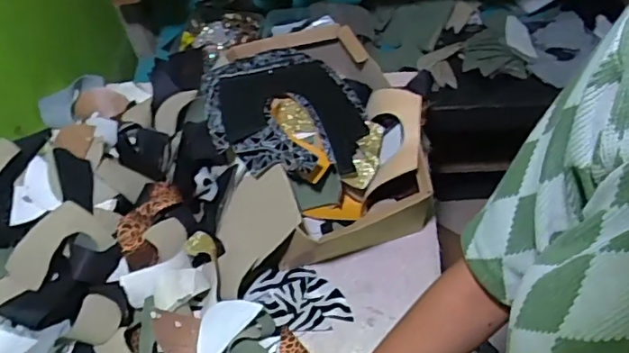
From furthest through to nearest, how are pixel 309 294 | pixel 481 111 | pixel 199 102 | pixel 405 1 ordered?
pixel 405 1, pixel 481 111, pixel 199 102, pixel 309 294

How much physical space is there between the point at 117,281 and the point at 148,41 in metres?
0.677

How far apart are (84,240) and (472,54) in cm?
81.5

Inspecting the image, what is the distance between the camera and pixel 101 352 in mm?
673

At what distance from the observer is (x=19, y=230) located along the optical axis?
713 mm

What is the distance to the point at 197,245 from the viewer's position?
2.360ft

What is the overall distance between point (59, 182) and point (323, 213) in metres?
0.362

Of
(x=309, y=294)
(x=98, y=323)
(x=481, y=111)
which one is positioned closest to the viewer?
(x=98, y=323)

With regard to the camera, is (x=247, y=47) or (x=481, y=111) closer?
(x=247, y=47)

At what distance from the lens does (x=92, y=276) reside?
687 millimetres

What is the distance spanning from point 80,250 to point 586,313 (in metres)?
0.593

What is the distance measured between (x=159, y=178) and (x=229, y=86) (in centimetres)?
16.0

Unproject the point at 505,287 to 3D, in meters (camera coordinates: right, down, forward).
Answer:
(0.148, 0.086, 0.431)

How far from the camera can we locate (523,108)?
1.072 metres

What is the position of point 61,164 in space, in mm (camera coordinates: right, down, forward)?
(-336, -16, 737)

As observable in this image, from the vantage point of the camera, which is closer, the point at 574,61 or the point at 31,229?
the point at 31,229

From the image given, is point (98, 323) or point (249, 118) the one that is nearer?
point (98, 323)

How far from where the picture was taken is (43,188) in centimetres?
74.1

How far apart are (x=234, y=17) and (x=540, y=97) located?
638 mm

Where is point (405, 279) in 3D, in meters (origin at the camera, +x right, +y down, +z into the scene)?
(0.123, 0.138, 0.744)

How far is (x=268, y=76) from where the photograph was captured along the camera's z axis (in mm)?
772

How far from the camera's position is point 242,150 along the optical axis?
0.722m

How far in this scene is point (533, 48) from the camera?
1139 mm
